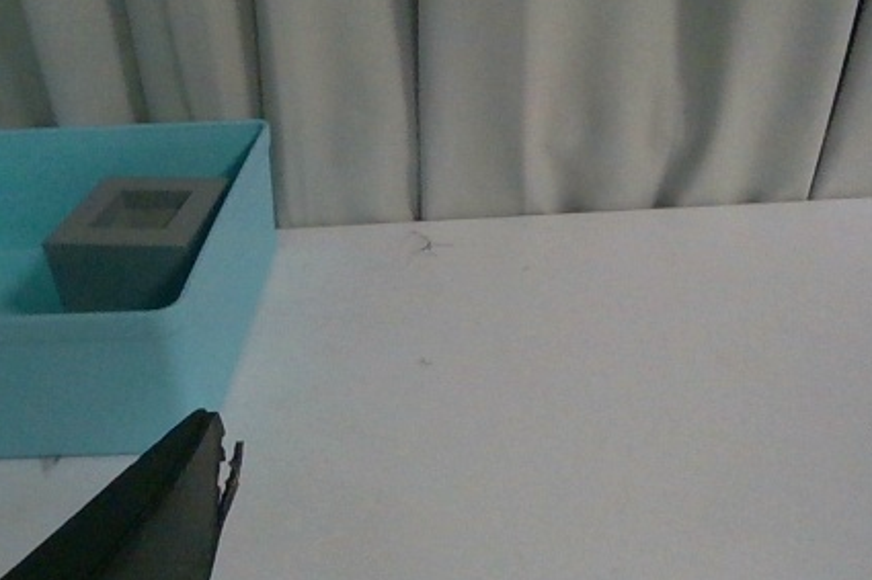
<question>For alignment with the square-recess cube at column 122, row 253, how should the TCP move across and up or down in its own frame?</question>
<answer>20.8 cm to the left, 18.4 cm down</answer>
